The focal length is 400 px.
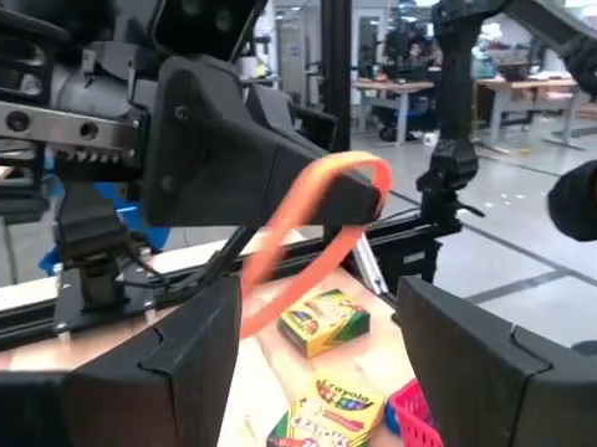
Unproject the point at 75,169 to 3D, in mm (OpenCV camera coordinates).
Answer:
(-78, -19, 137)

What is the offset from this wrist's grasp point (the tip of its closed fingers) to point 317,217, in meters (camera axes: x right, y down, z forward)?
(0.000, -0.022, 0.025)

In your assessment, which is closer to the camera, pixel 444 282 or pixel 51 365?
pixel 51 365

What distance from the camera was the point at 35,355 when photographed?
0.477m

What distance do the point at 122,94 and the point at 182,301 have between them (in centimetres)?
45.2

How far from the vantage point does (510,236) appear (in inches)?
108.44

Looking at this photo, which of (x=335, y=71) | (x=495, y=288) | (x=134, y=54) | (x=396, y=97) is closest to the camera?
(x=134, y=54)

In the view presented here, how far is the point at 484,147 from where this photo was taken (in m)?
5.032

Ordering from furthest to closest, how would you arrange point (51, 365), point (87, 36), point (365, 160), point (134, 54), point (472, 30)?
1. point (472, 30)
2. point (51, 365)
3. point (87, 36)
4. point (134, 54)
5. point (365, 160)

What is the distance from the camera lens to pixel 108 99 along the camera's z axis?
0.543ft

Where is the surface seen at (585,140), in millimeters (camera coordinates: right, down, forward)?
(3394, -979, 4842)

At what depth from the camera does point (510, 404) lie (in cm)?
6.2

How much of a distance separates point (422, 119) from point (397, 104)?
37.2 centimetres

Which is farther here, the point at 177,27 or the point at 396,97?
the point at 396,97

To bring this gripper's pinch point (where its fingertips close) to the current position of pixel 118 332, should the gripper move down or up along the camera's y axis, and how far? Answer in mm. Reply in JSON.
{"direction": "down", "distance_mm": 123}

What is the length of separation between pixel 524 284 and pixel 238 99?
2.408m

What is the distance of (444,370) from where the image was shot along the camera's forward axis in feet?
0.268

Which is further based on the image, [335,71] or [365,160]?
[335,71]

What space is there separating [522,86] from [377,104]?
1.676 metres

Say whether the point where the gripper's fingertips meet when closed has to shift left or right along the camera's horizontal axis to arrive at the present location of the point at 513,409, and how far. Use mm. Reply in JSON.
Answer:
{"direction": "right", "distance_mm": 26}

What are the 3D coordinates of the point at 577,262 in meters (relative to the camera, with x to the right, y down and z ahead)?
(1.631, 0.230, 2.383)

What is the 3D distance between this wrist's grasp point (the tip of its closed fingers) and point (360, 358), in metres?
0.388

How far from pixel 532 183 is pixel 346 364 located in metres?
3.968

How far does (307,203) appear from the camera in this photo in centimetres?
12.8

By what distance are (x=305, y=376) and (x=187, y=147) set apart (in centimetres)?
36.0

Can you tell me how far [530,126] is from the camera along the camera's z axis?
17.078 ft

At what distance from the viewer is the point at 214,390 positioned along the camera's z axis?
3.14 inches
